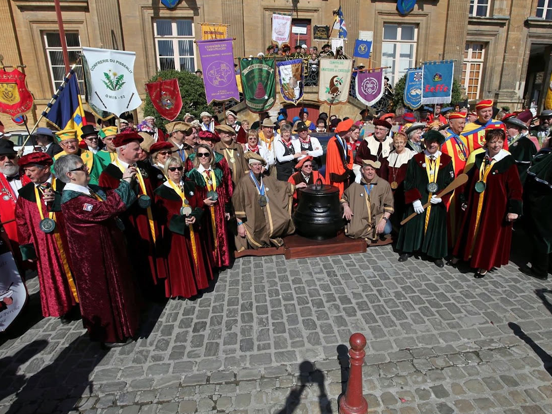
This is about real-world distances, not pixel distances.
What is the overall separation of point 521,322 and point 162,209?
460 centimetres

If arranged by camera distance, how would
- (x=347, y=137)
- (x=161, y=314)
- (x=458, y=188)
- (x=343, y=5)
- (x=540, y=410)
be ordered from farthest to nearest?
(x=343, y=5), (x=347, y=137), (x=458, y=188), (x=161, y=314), (x=540, y=410)

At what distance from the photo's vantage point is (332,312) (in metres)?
3.91

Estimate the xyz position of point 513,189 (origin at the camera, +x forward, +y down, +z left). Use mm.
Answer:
(4316, -250, -3376)

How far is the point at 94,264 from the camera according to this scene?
3.21m

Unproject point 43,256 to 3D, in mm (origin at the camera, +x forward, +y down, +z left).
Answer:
(3806, 572, 2662)

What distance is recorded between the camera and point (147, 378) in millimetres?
3101

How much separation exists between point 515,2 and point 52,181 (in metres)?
25.2

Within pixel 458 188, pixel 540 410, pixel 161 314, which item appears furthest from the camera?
pixel 458 188

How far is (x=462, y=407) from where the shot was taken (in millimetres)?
2573

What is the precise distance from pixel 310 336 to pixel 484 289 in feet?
8.82

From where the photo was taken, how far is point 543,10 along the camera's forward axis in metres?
19.2

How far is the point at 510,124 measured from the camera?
5.33m

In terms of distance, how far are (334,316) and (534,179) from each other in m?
3.78

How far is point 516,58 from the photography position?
62.2ft

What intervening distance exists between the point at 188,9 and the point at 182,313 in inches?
657

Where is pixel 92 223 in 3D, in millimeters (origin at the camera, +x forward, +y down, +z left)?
(3128, 159, 1738)

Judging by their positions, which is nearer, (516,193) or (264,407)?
(264,407)

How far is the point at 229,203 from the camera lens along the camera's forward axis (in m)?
5.41

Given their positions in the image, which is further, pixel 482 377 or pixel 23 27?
pixel 23 27

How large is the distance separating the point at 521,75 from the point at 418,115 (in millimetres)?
13305

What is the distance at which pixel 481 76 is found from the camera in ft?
64.9
